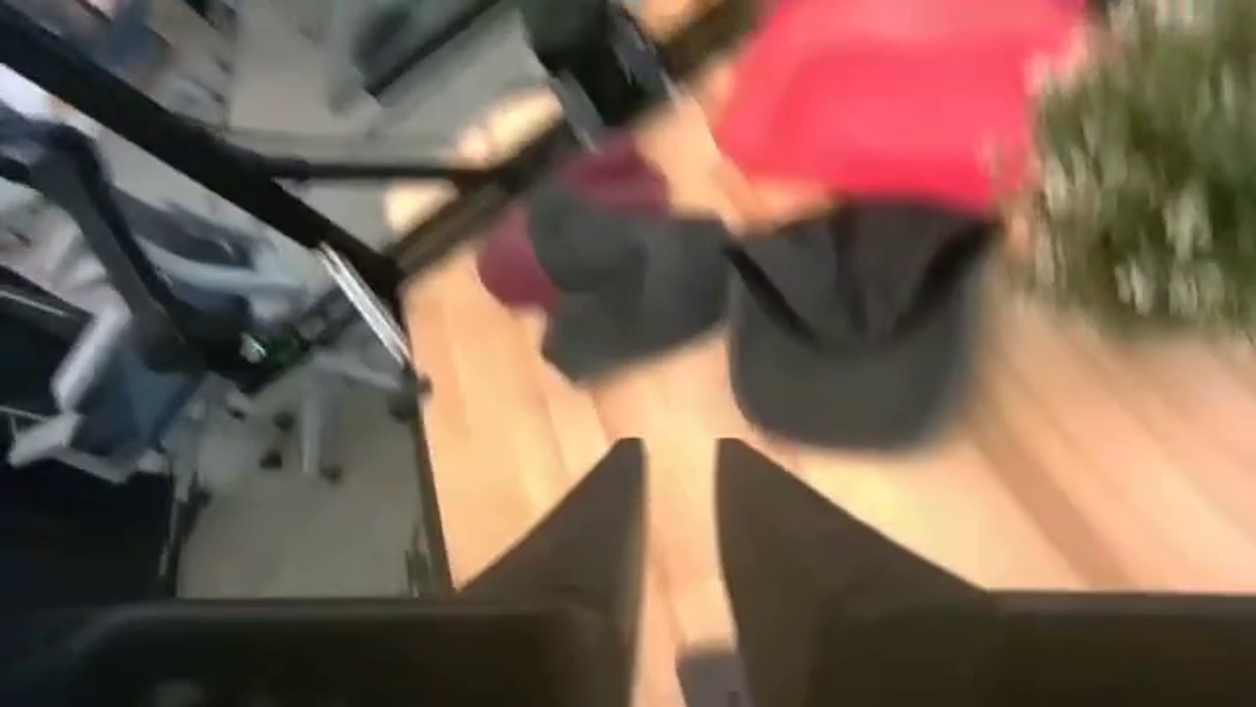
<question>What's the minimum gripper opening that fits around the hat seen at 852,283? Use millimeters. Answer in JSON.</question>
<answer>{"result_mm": 170}</answer>
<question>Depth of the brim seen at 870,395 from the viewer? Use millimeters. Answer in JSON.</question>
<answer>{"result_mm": 469}</answer>
